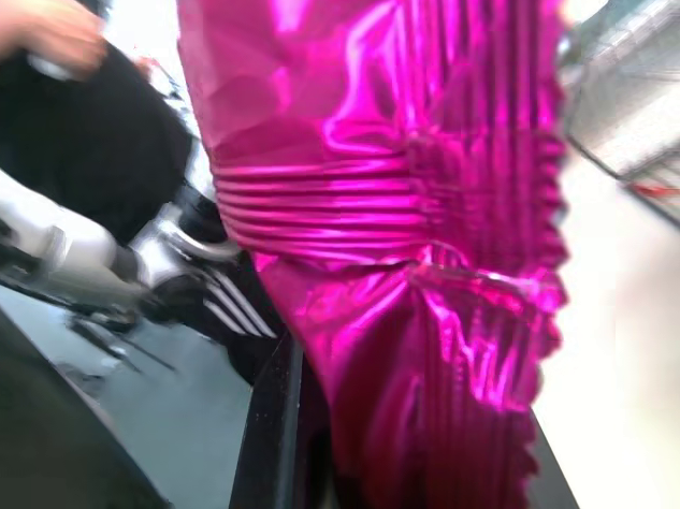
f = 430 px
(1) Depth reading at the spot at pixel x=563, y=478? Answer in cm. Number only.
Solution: 6.0
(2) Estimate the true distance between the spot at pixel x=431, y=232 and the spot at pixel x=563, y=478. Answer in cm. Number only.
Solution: 4.0
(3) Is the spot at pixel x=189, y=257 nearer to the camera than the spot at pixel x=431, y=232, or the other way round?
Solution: spot at pixel x=431, y=232
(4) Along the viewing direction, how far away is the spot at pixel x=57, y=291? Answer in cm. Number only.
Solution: 31.1
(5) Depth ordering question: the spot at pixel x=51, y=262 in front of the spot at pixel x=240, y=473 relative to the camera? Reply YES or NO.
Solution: NO
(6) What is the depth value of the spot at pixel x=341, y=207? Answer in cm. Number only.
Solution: 6.0
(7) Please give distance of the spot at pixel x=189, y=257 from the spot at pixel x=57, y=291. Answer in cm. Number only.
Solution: 10.7
